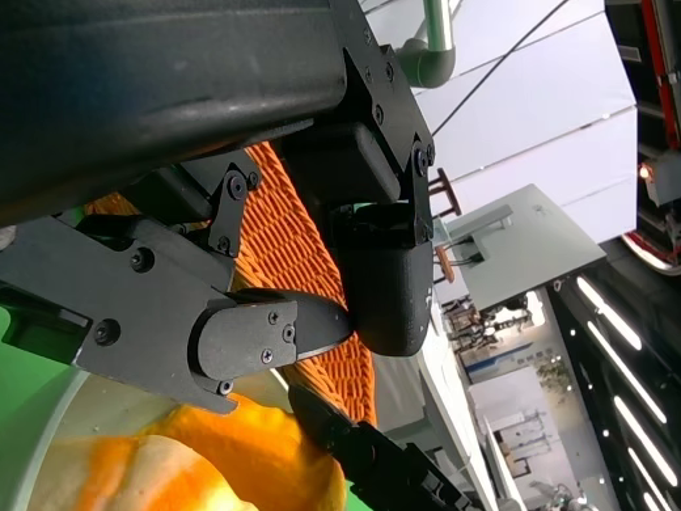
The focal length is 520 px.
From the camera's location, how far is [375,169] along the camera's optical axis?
116mm

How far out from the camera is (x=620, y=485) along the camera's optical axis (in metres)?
5.042

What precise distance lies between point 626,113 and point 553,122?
0.263 meters

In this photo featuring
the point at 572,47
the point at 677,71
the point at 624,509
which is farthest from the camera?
the point at 624,509

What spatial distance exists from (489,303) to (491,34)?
3.230 ft

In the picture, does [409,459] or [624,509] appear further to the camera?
[624,509]

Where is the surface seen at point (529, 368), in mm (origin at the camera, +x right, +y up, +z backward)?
(1791, -1070, -4824)

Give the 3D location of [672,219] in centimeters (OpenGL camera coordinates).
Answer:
(255.1, 27.7, -383.9)

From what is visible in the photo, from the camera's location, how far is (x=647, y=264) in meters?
4.498

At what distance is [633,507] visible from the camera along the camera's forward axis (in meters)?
4.959

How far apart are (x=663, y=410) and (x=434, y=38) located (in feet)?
15.499

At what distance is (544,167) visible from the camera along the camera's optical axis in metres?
1.905

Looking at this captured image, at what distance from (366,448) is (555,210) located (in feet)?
4.384

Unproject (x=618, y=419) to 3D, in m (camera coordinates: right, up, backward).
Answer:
(2.703, -1.595, -4.902)

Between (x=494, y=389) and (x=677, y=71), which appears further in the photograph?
(x=494, y=389)

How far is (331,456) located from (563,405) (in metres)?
5.288

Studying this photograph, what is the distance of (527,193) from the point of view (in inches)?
60.69

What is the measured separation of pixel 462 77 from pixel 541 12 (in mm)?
327

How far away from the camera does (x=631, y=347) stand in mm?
4696

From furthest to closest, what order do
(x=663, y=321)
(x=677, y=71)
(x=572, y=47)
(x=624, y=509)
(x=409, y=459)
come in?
(x=624, y=509), (x=663, y=321), (x=677, y=71), (x=572, y=47), (x=409, y=459)

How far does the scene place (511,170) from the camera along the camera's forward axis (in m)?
1.912

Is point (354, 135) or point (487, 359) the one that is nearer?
point (354, 135)

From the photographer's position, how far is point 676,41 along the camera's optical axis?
2931 millimetres
